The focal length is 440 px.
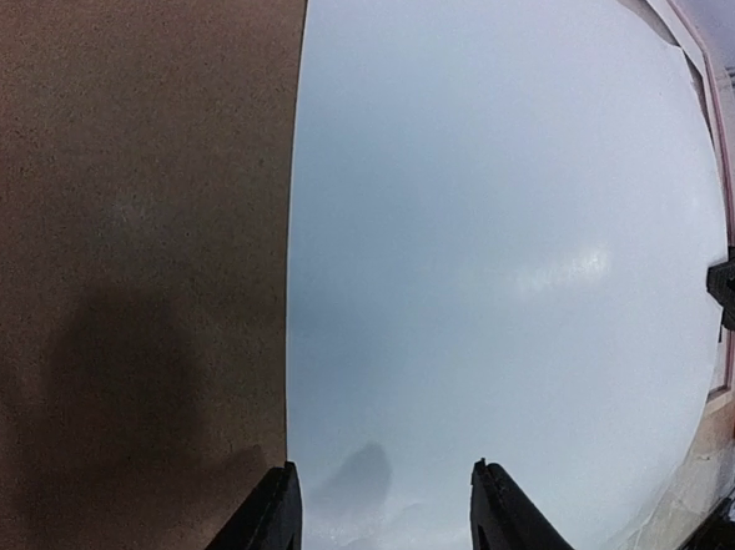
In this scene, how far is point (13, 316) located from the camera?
88 millimetres

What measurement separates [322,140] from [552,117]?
0.422 feet

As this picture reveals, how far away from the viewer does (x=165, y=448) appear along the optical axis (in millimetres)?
107

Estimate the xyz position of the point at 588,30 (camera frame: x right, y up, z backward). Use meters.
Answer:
(0.140, 0.155, -0.226)

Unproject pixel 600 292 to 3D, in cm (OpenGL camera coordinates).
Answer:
(12.4, -1.0, -21.3)

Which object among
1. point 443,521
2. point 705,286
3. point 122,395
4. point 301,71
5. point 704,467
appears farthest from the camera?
point 704,467

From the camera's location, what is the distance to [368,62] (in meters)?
0.147

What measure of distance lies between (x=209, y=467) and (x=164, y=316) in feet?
0.148

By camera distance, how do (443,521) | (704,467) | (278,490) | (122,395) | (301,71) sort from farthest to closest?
(704,467), (443,521), (301,71), (122,395), (278,490)

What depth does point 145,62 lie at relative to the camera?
4.19 inches

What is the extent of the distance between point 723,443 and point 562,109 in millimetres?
506

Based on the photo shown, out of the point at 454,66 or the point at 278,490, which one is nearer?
the point at 278,490

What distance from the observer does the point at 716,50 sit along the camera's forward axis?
529 millimetres

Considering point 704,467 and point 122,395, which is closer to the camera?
point 122,395

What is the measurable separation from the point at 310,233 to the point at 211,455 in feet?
0.238

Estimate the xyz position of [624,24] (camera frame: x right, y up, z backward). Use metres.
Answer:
(0.192, 0.188, -0.253)

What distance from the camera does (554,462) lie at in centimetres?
19.5

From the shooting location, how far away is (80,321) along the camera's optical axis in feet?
0.319

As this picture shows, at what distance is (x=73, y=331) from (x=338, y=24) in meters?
0.131

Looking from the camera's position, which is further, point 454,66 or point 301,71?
point 454,66

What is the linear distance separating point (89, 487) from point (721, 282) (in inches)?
13.77

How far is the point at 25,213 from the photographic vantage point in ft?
0.295

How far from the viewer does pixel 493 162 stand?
0.574 feet
